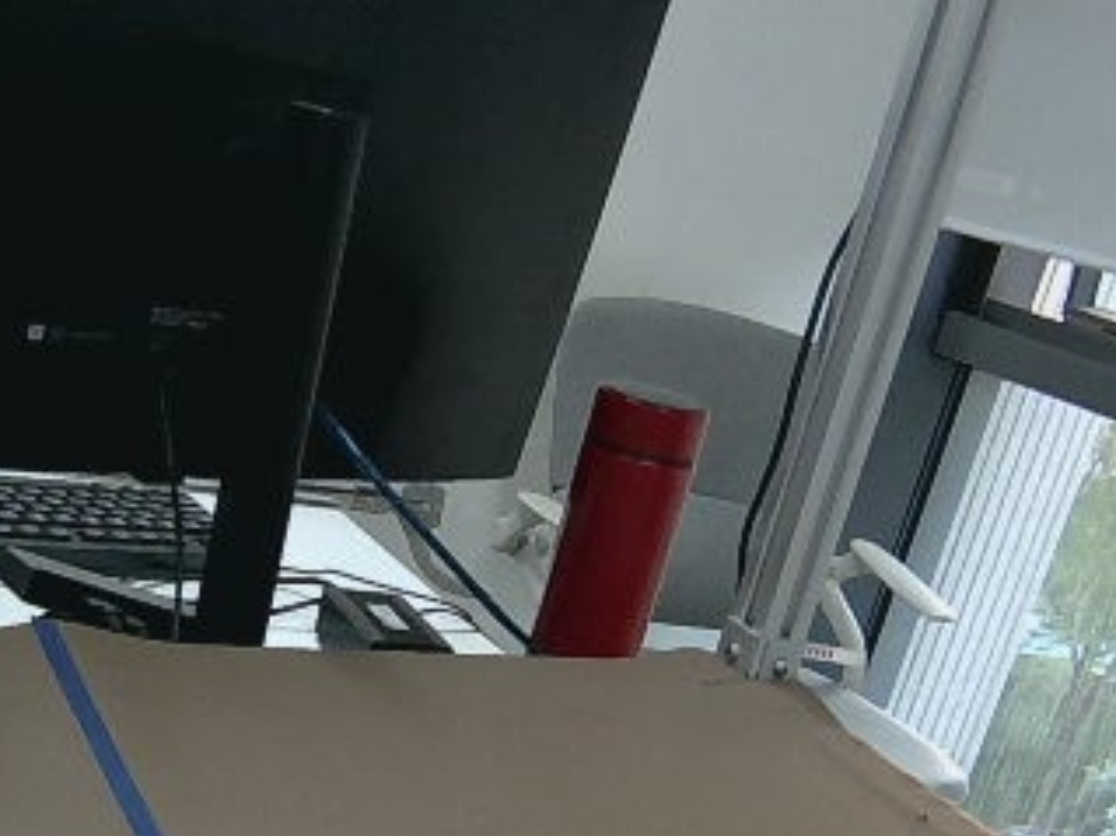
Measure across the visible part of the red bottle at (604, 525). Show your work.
Actual size ≈ 5.8 cm
Endpoints: (566, 516), (671, 542)
Apparent size = √((671 − 566)² + (542 − 516)²) = 108 px
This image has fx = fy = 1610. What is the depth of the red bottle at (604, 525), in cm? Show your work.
Depth = focal length × actual size ÷ apparent size = 1610 × 5.8 ÷ 108 = 86.5 cm
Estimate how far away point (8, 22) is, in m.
0.694
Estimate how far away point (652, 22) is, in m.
0.896
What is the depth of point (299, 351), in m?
0.749
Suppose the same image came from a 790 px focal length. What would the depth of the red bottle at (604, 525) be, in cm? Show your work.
Depth = focal length × actual size ÷ apparent size = 790 × 5.8 ÷ 108 = 42.4 cm
